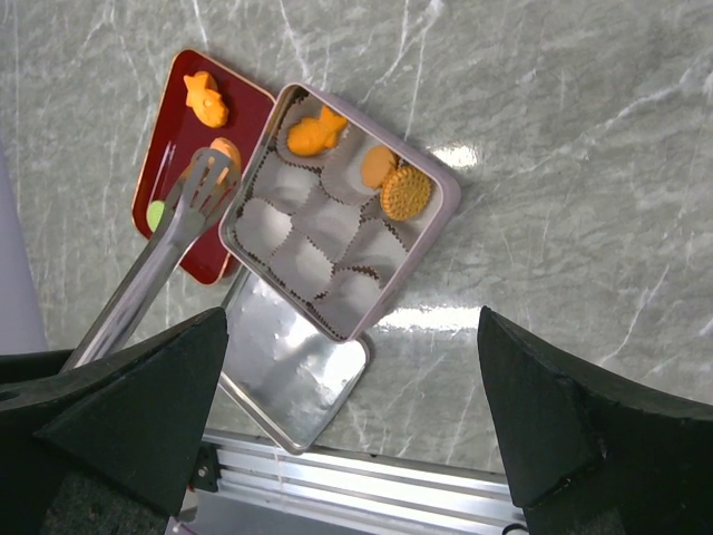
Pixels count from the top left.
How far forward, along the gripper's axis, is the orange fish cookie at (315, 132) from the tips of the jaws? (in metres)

0.287

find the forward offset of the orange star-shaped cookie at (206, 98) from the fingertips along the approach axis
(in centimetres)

36.0

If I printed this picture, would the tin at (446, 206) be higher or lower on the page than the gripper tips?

higher

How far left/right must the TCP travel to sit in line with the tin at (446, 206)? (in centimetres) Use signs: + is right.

7.0

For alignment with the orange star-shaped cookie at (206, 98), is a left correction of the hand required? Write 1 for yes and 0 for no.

1

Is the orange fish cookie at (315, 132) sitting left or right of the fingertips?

left

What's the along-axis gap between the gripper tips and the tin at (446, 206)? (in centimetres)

18.6

